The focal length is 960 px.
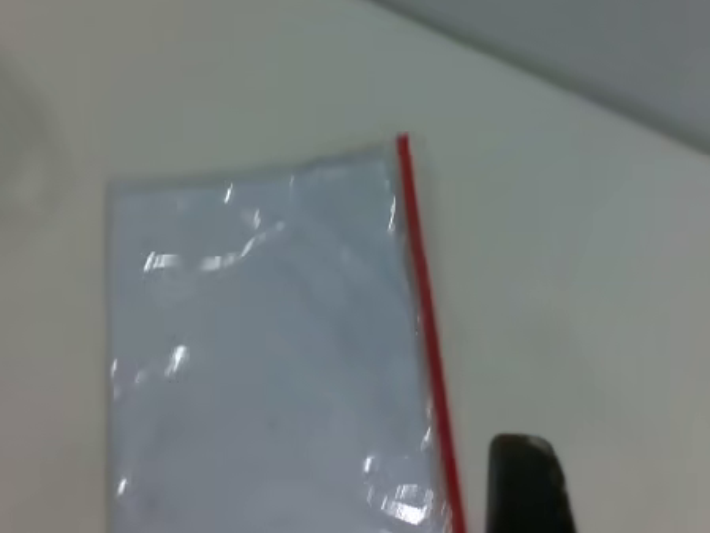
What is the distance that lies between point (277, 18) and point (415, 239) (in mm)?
227

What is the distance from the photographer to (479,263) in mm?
709

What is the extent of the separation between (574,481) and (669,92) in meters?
0.287

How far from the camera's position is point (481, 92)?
0.760 m

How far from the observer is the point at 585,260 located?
70.9 cm

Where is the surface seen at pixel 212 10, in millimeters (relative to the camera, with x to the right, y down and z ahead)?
(-117, -212, 791)

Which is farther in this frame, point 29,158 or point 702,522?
point 29,158

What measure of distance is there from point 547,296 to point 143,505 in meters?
0.317

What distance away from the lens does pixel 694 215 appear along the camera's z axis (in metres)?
0.720

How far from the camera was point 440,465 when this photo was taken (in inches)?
25.87

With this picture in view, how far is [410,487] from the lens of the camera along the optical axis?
2.140 feet

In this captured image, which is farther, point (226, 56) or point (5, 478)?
point (226, 56)

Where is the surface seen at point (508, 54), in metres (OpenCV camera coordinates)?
(0.122, -0.168, 0.759)

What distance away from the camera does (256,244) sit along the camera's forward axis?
716 millimetres

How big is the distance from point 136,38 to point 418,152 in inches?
9.83

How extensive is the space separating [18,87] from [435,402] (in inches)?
16.22

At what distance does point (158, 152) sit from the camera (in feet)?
2.443

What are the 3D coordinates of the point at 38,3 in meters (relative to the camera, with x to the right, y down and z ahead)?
(-0.261, -0.217, 0.795)

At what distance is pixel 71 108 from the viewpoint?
0.759 meters

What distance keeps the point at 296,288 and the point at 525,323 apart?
0.550 feet

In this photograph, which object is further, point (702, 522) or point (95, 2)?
point (95, 2)
